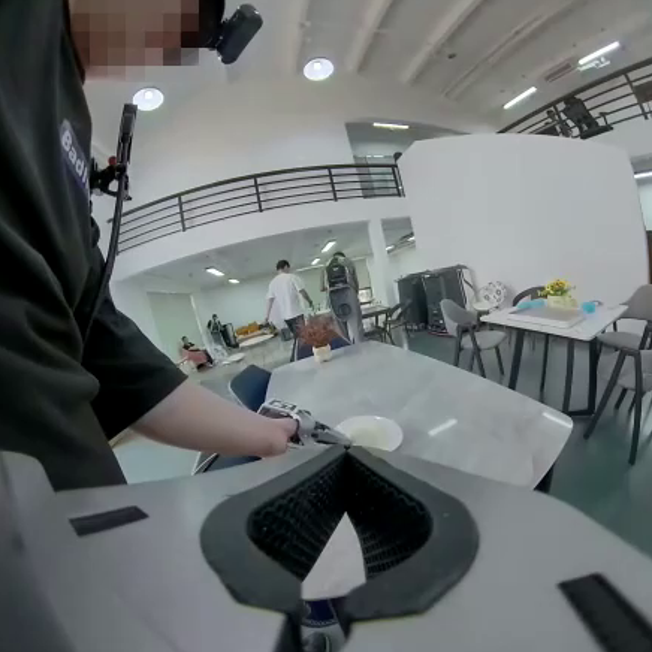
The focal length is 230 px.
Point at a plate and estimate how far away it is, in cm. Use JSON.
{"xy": [379, 432], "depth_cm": 45.5}
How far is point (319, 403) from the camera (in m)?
0.746
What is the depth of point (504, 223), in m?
2.554
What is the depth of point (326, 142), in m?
3.870
